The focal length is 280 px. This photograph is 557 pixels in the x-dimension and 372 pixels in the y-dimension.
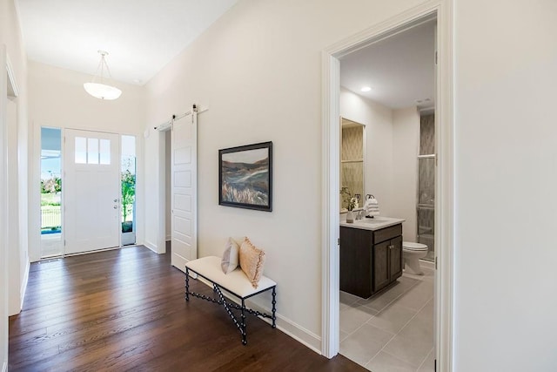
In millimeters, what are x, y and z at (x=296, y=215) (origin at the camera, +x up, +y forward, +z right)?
(-258, 2395, 155)

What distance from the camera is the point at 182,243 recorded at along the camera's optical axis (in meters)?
4.16

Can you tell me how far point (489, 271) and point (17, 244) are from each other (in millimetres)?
4052

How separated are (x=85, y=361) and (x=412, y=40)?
393cm

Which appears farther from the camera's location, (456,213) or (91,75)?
(91,75)

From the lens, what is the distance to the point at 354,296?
3.28 meters

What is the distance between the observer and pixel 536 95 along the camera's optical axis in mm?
1275

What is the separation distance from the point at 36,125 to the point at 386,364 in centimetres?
597

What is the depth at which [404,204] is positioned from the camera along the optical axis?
4.95 metres

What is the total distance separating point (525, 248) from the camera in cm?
131

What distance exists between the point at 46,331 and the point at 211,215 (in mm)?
1863

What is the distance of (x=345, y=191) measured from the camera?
14.1 feet

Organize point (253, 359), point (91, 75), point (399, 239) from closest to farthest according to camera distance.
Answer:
1. point (253, 359)
2. point (399, 239)
3. point (91, 75)

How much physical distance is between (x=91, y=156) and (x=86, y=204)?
91 cm

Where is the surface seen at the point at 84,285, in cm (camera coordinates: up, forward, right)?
(-128, 356, -250)

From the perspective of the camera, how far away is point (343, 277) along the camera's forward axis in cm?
335

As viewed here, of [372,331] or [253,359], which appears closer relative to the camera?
[253,359]

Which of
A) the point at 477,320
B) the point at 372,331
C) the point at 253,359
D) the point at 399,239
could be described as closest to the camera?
the point at 477,320

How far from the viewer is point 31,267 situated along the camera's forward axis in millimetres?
4277

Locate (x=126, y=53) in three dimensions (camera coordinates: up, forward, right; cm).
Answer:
(206, 429, -237)

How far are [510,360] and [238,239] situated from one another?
2.28 meters

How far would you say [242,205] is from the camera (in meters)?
2.99

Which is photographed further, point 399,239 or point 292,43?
point 399,239
